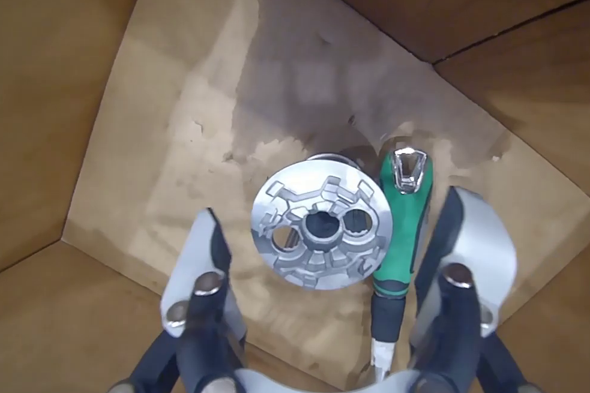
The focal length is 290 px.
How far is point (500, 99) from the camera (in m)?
0.120
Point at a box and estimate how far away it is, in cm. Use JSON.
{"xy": [143, 52], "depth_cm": 14.9}
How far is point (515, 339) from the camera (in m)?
0.183
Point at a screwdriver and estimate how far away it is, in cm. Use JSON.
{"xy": [407, 239], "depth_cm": 15.3}
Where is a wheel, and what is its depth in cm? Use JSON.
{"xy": [322, 233], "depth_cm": 11.6}
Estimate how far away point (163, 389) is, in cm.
7.7
